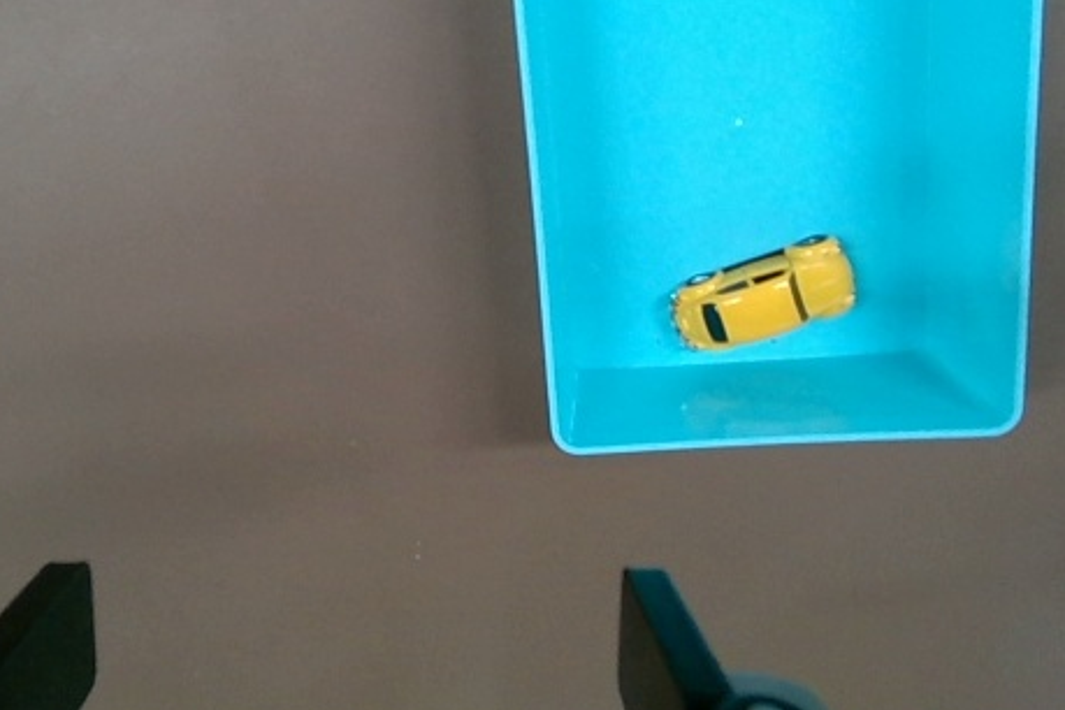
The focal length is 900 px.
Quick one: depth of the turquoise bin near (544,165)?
Looks like 49.5 cm.
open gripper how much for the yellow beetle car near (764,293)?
Approximately 4.8 cm.
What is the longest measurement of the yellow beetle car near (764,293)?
10.6 cm, roughly.
